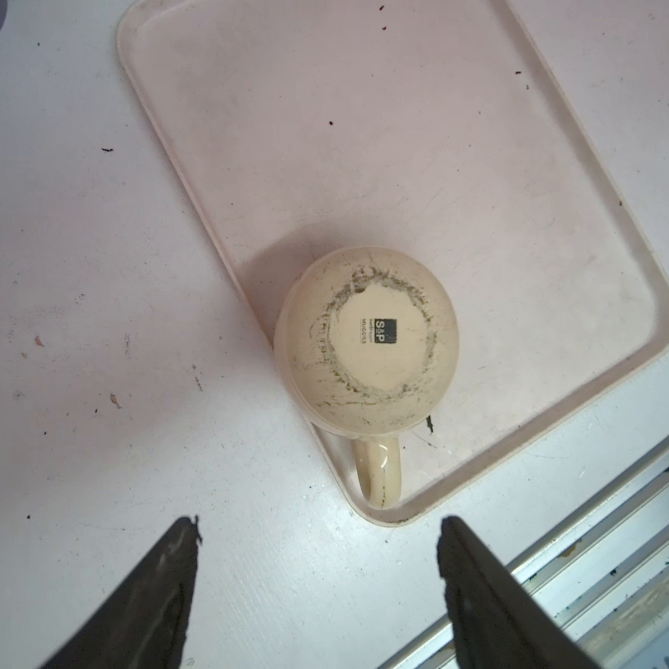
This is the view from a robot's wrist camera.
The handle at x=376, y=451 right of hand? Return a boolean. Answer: true
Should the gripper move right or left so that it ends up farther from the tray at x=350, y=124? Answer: left
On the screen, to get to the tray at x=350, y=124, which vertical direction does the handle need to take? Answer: up
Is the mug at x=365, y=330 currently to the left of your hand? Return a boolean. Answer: false
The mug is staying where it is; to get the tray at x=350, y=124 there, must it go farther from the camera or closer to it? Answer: closer
